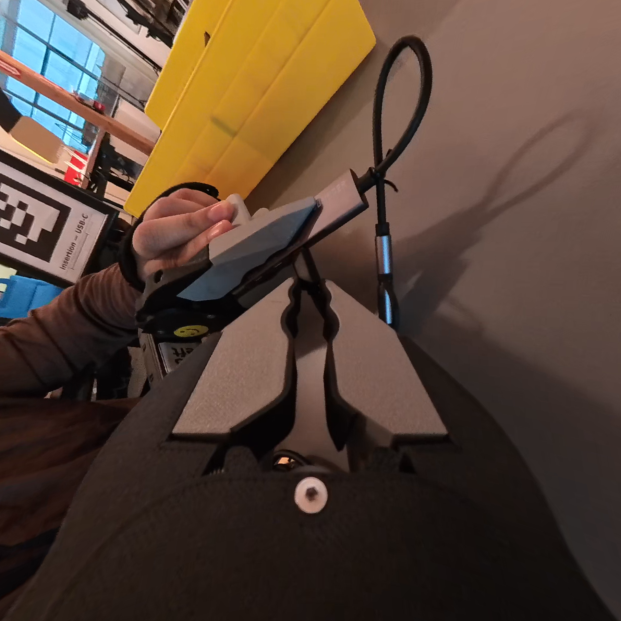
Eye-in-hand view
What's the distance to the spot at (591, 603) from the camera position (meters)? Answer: 0.042 m.
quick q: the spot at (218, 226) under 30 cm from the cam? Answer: Yes.
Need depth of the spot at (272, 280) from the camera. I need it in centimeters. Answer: 17.8 cm.
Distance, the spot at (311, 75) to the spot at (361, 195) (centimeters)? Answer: 17.7 cm.
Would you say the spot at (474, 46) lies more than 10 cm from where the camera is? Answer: Yes.
